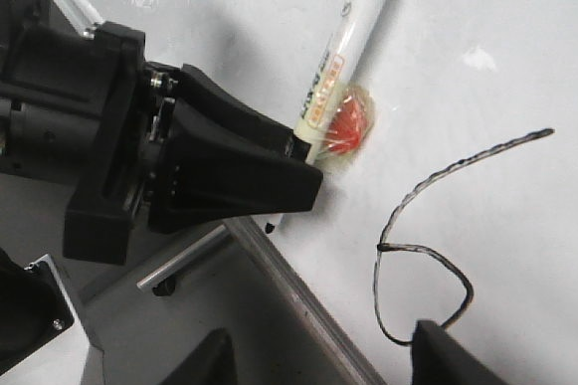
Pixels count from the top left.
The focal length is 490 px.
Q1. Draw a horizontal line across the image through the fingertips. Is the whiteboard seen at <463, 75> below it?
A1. no

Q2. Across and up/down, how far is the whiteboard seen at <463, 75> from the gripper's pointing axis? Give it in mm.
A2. right: 57 mm; up: 60 mm

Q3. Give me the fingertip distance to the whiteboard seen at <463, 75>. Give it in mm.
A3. 134 mm

